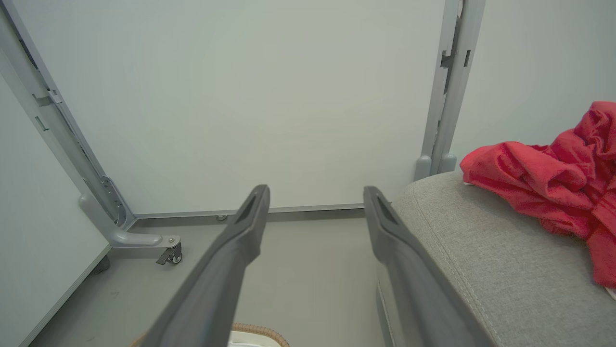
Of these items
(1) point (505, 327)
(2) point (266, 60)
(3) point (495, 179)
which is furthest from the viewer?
(2) point (266, 60)

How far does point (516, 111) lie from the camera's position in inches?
23.23

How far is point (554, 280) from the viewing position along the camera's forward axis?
20.7 cm

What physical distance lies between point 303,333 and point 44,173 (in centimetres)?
70.9

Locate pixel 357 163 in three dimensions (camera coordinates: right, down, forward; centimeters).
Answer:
(14.6, -2.9, 68.3)

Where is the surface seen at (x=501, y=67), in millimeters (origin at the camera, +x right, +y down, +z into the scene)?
(461, -252, 540)

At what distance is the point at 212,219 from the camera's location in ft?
2.906

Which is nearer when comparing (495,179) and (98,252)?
(495,179)

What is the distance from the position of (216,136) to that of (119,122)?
27.1cm

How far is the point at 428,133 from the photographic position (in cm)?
63.0

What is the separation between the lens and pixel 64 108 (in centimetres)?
60.7

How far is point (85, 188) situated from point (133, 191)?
0.143 m

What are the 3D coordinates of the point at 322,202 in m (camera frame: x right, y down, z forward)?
(0.049, 0.095, 0.761)

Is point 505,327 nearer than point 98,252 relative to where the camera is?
Yes

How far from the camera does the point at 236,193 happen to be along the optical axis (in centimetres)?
75.4

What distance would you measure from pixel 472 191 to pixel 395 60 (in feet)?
1.178

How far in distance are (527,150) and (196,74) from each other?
639 millimetres

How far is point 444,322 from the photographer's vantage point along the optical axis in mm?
54

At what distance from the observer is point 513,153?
9.85 inches

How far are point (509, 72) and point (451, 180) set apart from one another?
396mm

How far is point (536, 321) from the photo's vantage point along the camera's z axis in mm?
190

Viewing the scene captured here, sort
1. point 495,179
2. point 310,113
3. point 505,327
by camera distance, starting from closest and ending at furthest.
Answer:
point 505,327
point 495,179
point 310,113

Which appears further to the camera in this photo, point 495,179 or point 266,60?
point 266,60
